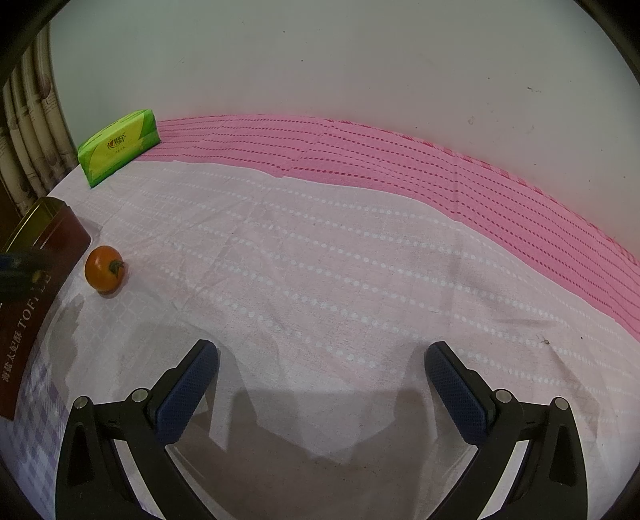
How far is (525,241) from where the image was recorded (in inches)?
6.11

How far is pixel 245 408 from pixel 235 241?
10.0 cm

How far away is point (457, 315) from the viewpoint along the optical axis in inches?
4.59

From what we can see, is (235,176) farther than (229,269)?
Yes

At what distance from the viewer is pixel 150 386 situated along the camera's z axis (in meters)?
0.09

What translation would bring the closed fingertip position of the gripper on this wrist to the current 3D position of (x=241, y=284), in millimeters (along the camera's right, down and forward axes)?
(-45, -31, 2)

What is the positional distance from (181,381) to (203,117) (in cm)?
42.6

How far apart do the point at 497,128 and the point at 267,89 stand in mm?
299

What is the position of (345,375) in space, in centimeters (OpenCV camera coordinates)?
(1.0, 4.5, 10.2)

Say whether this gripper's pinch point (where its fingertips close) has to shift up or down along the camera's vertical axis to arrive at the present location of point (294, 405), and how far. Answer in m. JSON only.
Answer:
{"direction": "down", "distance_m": 0.020}

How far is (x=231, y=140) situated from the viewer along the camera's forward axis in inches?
9.91

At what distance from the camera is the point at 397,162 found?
210 millimetres

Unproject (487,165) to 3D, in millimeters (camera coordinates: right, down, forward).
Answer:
(194, -128, 222)

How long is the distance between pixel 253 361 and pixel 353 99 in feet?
0.96

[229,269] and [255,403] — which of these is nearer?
[255,403]

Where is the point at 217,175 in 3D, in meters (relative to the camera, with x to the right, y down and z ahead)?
(-0.097, -0.092, 0.201)

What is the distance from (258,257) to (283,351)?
0.195 ft

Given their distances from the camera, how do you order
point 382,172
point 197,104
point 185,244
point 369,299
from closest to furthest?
point 369,299 < point 185,244 < point 382,172 < point 197,104

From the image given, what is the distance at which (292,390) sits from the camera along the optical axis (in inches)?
3.88

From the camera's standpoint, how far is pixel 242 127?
0.27 meters

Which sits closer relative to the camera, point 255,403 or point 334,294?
point 255,403

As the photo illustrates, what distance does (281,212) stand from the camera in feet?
0.54

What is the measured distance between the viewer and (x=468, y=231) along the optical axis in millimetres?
148

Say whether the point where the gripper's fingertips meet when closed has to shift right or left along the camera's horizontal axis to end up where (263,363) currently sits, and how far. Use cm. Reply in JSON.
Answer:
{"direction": "left", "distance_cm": 2.8}

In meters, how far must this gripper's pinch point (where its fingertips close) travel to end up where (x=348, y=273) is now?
0.04

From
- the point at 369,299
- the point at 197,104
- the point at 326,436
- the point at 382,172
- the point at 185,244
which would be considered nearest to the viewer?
the point at 326,436

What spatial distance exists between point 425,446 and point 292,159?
23.4cm
